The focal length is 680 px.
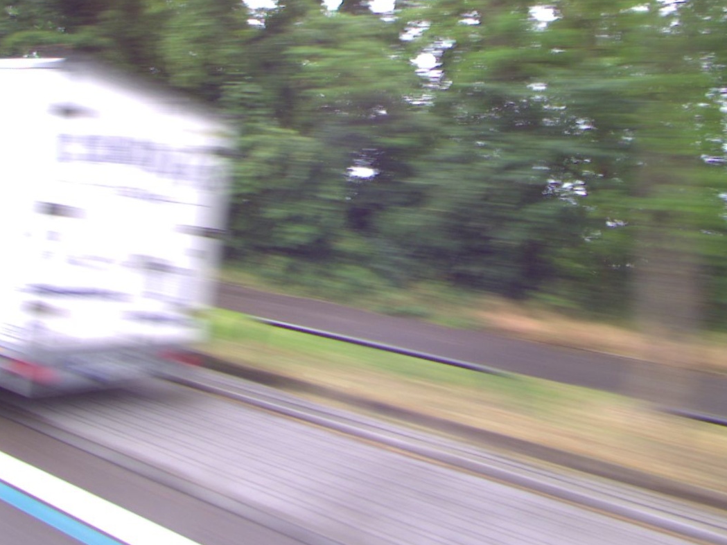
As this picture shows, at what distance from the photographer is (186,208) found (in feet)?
19.1

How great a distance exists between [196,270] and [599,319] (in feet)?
29.7

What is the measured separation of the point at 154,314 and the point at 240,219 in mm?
9895

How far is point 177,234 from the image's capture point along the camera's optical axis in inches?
229

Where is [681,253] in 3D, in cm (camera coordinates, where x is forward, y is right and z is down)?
(609, 280, -17)

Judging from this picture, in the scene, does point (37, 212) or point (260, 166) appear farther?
point (260, 166)

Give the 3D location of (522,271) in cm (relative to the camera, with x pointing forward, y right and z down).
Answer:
(1283, 295, -4)

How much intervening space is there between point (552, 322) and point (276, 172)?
6280mm

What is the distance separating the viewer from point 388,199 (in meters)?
14.6

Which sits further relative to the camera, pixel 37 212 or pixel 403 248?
pixel 403 248

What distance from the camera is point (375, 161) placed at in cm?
1565

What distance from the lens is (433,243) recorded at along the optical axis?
1289cm

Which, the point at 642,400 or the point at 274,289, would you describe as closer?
the point at 642,400

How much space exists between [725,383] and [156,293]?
7.73 metres

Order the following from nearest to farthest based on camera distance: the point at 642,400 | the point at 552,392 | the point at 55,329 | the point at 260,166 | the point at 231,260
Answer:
the point at 55,329
the point at 552,392
the point at 642,400
the point at 260,166
the point at 231,260

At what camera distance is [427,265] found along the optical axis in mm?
13707

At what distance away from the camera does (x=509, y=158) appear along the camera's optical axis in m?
12.4

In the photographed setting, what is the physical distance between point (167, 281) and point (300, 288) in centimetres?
812

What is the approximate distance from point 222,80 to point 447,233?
7.72 metres

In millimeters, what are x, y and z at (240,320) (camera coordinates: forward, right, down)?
(9578, -1736, 644)

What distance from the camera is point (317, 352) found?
25.5ft

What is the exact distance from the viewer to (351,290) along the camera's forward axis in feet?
44.4

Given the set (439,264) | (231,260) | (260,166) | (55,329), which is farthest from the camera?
(231,260)
